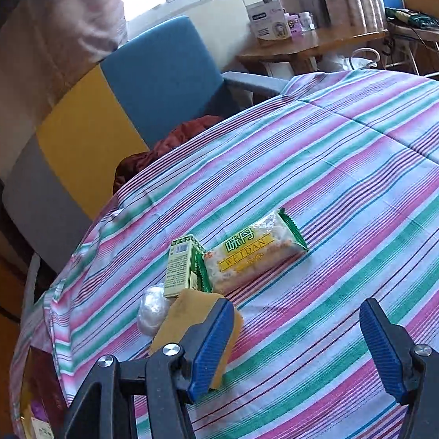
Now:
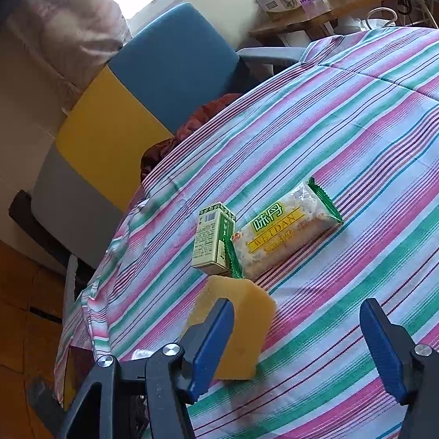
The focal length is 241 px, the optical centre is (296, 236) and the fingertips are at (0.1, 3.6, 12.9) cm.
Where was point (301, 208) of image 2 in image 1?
[271, 234]
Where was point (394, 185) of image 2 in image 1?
[356, 220]
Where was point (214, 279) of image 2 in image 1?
[188, 292]
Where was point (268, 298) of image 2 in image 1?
[237, 313]
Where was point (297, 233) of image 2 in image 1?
[265, 256]
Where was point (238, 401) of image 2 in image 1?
[204, 410]
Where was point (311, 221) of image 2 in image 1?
[279, 246]
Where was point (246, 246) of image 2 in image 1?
[218, 265]
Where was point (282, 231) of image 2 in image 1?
[253, 253]
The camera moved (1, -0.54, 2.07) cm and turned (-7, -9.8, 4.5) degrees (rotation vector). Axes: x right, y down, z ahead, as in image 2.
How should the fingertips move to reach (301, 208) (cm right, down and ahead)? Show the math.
Same point in image 1: (271, 234)
Lens distortion: small
Without the rotation = (271, 234) rotated by (7, 9.8, -4.5) degrees = (311, 205)
Disparity in x = 311 - 301 = 10 px
Pixels from centre = 311 - 296 = 15 px
Depth = (focal length * move right - pixels from centre * move ahead) / disparity = (241 * 1 - 15 * 2.07) / 10 = (241 - 31.05) / 10 = 209.95 / 10 = 21.0 cm
Right of the camera = (x - centre x) * depth / focal length = (301 - 296) * 21.0 / 241 = 0.4 cm
Down from the camera = (y - centre y) * depth / focal length = (208 - 236) * 21.0 / 241 = -2.4 cm
From the fingertips = (right, down, depth) - fingertips = (0.4, -2.4, 21.0) - (0.1, 3.6, 12.9) = (0.3, -6.0, 8.1) cm
Between the fingers? no
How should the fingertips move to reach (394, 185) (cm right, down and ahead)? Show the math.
Same point in image 1: (356, 220)
Lens distortion: small
Without the rotation = (356, 220) rotated by (7, 9.8, -4.5) degrees = (401, 181)
Disparity in x = 401 - 394 = 7 px, too small to triangulate
Depth by eye ≈ 19.7 cm
Right of the camera ≈ 8.6 cm
Down from the camera ≈ -4.5 cm
From the fingertips = (right, down, depth) - fingertips = (8.6, -4.5, 19.7) - (0.1, 3.6, 12.9) = (8.5, -8.1, 6.8) cm
Between the fingers? no
